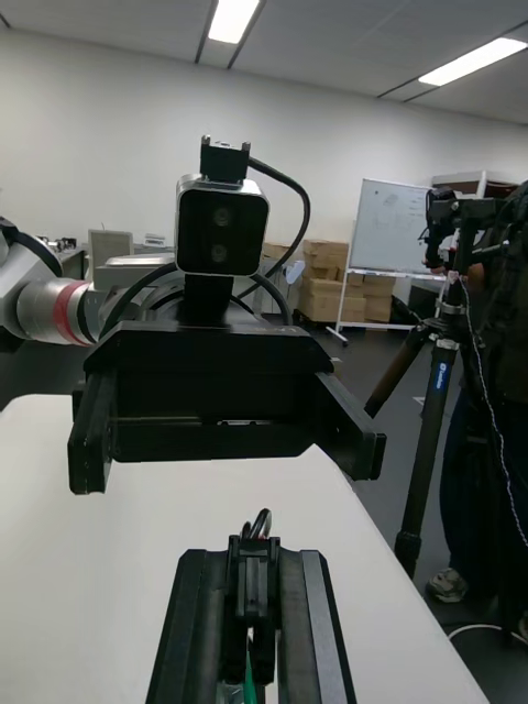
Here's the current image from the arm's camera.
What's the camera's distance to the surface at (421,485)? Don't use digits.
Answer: ninety-two centimetres
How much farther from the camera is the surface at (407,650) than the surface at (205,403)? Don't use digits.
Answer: thirty-one centimetres
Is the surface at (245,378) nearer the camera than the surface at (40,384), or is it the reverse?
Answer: the surface at (245,378)
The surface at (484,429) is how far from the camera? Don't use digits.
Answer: eighty-nine centimetres
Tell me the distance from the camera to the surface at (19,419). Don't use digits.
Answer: ninety-five centimetres
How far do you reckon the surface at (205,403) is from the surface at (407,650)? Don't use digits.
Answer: fifty centimetres
